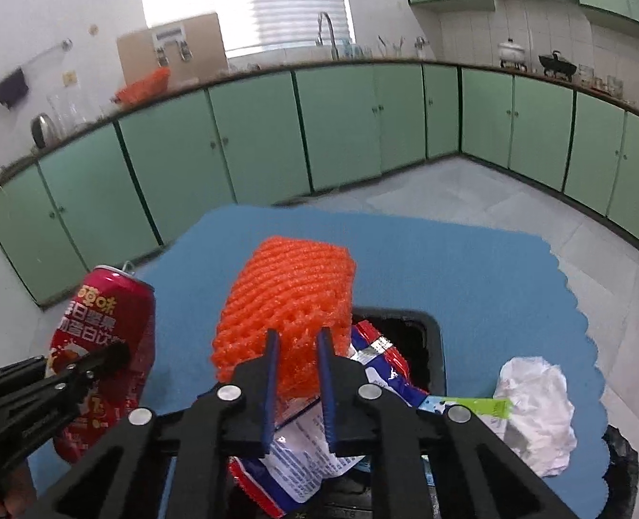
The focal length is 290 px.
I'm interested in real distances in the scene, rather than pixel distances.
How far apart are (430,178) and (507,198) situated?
55.1cm

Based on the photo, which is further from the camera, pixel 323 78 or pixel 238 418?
pixel 323 78

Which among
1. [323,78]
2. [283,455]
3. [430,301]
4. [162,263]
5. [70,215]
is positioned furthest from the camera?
[323,78]

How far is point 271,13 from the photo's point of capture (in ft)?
4.704

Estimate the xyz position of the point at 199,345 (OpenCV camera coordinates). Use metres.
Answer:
(-0.121, 0.088, 0.272)

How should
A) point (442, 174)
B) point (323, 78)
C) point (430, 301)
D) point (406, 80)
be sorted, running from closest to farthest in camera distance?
1. point (430, 301)
2. point (323, 78)
3. point (406, 80)
4. point (442, 174)

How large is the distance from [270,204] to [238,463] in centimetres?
152.2

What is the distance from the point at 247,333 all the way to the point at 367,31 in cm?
250.8

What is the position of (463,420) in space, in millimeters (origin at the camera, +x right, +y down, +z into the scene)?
(41, 44, 65)

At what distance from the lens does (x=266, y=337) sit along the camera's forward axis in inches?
4.82

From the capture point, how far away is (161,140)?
112.4 cm

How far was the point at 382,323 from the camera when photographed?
0.233 meters

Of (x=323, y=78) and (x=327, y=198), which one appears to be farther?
(x=327, y=198)

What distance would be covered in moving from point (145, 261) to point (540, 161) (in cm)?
253.2

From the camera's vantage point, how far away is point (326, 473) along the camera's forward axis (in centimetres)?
13.2

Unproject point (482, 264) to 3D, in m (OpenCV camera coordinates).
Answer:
(0.200, 0.006, 0.321)

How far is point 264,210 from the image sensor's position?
499 mm

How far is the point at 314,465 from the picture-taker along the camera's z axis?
0.437ft

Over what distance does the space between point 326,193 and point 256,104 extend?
72.0cm

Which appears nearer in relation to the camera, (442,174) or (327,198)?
(327,198)

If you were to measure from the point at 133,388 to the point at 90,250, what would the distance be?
4.704ft

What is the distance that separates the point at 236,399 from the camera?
0.073 metres

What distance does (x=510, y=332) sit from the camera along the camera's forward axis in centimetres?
23.6
